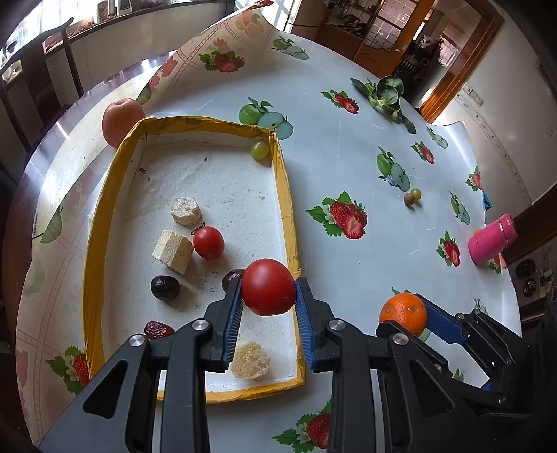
Tap the red tomato @ column 267, row 283 on its left side, camera view. Does the red tomato @ column 267, row 283 end up farther or closer, relative to the brown fruit @ column 122, row 114?
Answer:
Farther
To stop the brown fruit @ column 122, row 114 from being pushed sideways into the red tomato @ column 267, row 283, which side of the brown fruit @ column 122, row 114 should a stopper go on, right or left, as the camera sees it?
Answer:
Right
Applying a synthetic depth-of-field filter focused right near the lens, which would lose more detail, the brown fruit @ column 122, row 114 or the red tomato @ column 267, row 283?
Answer:
The brown fruit
With a depth crop keeping only points farther than some threshold, which of the brown fruit @ column 122, row 114 or the red tomato @ column 267, row 283 could be kept while the other is removed?
Answer:
The brown fruit
